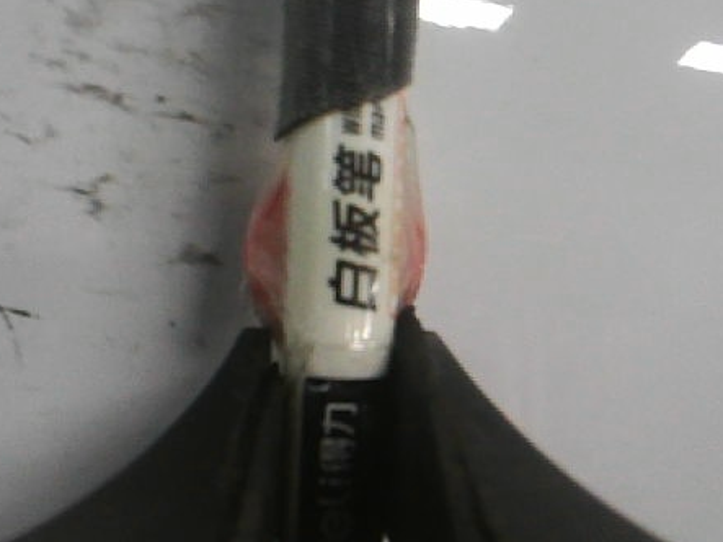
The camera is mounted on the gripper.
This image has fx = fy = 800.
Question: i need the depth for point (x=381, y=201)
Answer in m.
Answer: around 0.109 m

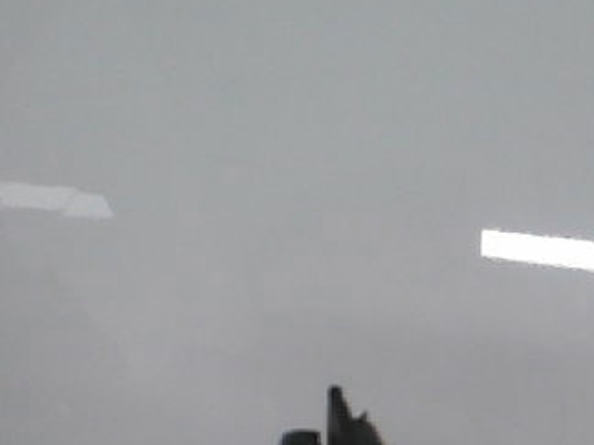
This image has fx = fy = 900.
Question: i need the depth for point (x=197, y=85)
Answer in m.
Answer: around 0.408 m

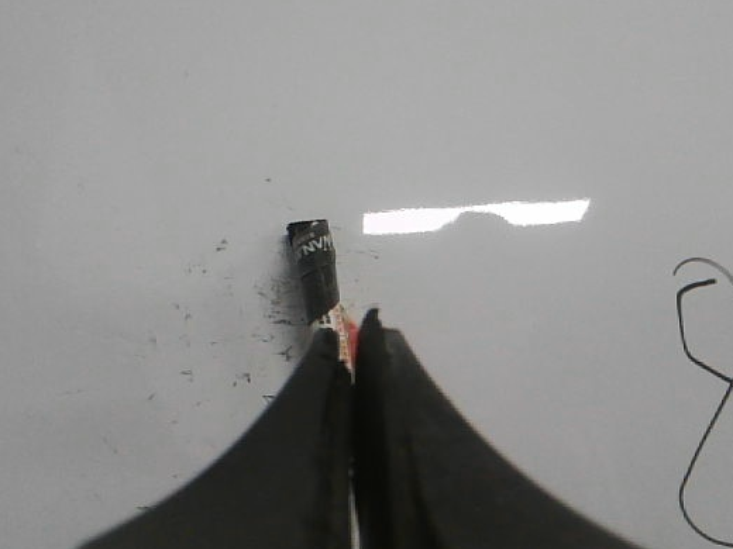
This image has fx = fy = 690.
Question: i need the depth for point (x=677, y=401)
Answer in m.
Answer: around 0.372 m

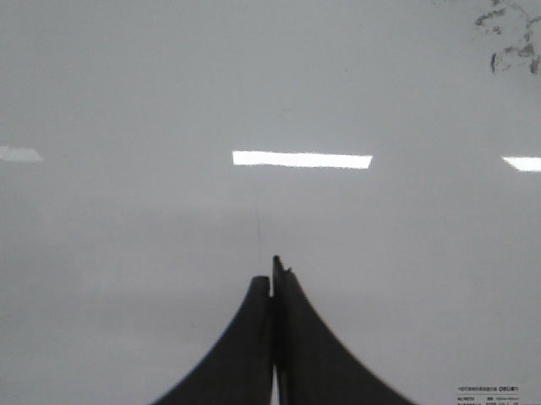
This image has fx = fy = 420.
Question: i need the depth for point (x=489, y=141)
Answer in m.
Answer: around 0.309 m

